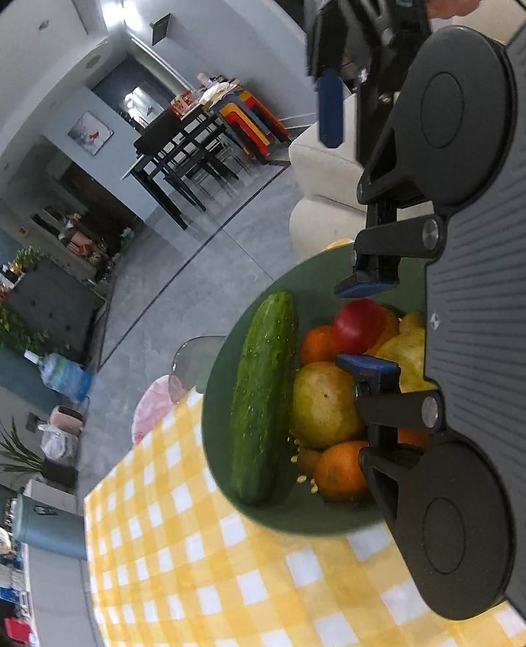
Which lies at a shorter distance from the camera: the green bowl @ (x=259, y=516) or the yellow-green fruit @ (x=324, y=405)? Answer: the green bowl
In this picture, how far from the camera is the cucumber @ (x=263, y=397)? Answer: 0.6ft
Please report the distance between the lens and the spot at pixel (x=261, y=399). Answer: 0.6ft
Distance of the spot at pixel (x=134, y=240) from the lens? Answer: 13.2ft
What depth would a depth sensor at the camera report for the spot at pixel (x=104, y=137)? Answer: 9.9ft
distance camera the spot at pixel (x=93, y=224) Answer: 14.6ft
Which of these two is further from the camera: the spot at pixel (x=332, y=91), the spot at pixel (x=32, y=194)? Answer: the spot at pixel (x=32, y=194)
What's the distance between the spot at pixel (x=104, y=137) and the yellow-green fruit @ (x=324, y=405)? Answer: 14.4ft
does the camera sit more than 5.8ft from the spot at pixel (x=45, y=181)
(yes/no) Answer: yes
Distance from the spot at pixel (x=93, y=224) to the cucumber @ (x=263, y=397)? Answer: 18.2ft
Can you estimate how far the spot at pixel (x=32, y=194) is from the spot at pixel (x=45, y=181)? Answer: 2.6ft
